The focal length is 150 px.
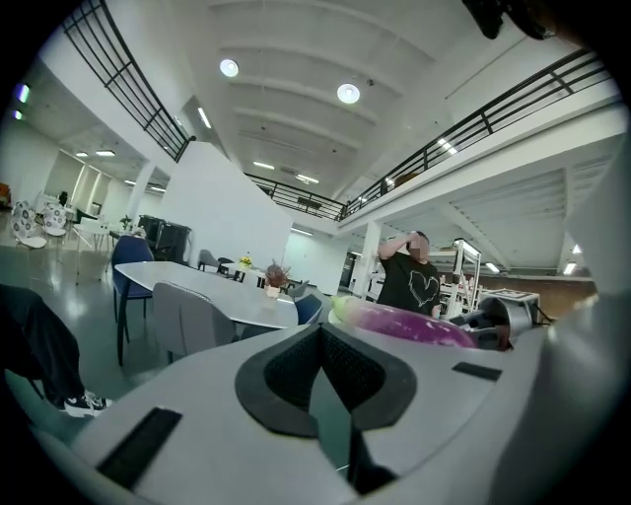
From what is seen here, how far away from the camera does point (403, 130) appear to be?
3322 millimetres

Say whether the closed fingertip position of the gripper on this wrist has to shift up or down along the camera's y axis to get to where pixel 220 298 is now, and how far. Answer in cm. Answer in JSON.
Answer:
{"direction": "down", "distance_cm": 22.5}

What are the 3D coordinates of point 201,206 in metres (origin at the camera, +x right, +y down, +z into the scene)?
(-3.133, -1.215, 3.381)

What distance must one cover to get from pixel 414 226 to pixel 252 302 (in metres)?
4.230

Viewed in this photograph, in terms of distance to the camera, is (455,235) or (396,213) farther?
(455,235)

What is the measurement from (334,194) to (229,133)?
21.794 feet

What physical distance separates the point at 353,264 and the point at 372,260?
444.1 centimetres

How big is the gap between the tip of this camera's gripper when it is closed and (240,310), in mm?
774

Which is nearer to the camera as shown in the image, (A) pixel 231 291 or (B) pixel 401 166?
(A) pixel 231 291

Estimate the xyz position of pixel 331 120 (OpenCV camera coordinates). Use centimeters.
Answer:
(57.1, -506.7, 469.1)

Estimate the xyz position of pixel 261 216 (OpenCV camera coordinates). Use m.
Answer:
(-1.458, -0.920, 3.754)

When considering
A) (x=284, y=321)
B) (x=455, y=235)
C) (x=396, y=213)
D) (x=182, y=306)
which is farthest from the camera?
(x=455, y=235)

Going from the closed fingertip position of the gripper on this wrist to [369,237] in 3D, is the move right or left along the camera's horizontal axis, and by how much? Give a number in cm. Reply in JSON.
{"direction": "right", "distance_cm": 124.3}

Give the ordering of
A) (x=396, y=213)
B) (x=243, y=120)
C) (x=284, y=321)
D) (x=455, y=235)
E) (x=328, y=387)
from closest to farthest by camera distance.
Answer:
(x=284, y=321) < (x=328, y=387) < (x=396, y=213) < (x=455, y=235) < (x=243, y=120)

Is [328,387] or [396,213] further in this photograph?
[396,213]

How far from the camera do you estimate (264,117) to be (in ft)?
16.037

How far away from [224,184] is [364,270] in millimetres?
4299

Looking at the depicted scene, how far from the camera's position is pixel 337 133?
17.102 feet

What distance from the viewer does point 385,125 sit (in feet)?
13.132

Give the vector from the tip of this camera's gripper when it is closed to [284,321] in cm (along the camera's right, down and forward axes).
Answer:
(-18.4, 32.5, 64.6)

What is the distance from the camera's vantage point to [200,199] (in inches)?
132.91

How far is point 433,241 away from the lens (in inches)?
162.74

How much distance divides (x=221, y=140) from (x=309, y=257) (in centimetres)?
652.0

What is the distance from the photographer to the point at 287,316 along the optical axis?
2.747 ft

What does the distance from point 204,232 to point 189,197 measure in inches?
45.75

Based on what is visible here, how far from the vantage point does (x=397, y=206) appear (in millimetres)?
2647

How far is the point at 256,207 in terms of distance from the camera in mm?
3730
